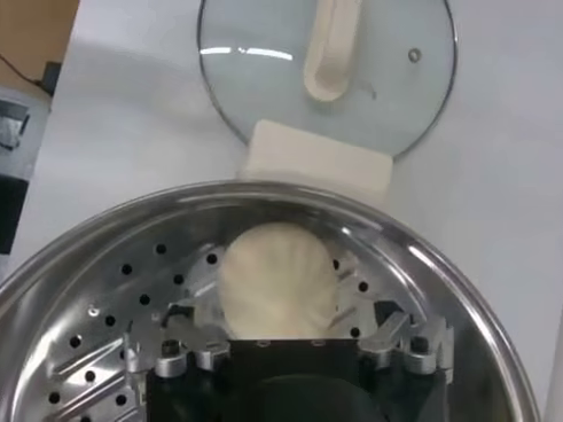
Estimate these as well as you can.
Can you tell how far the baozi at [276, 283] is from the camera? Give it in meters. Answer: About 0.231 m
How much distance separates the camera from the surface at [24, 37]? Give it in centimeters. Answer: About 108.4 cm
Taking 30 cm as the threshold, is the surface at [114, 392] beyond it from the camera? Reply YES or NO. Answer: NO
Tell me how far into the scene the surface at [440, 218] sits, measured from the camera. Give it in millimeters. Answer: About 420 mm
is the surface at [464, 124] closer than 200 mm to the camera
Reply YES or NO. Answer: NO
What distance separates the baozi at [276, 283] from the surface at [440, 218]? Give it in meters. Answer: About 0.261 m
